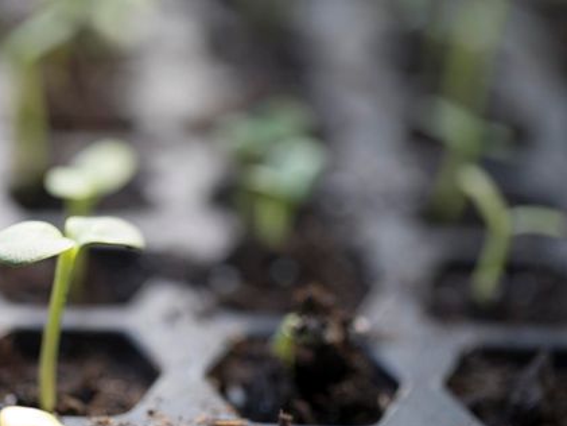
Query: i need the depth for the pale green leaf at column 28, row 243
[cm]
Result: 30.4 cm
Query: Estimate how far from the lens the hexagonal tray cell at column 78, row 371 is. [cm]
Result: 36.5 cm
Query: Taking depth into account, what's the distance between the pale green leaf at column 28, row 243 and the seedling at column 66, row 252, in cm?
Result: 1.5 cm
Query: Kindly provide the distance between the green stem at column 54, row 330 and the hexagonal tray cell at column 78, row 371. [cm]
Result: 3.9 cm
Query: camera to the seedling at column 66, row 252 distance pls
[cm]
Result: 31.8 cm
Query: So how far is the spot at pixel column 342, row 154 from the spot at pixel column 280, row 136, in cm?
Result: 5.1 cm
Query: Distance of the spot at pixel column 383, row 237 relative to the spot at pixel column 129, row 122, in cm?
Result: 9.8 cm
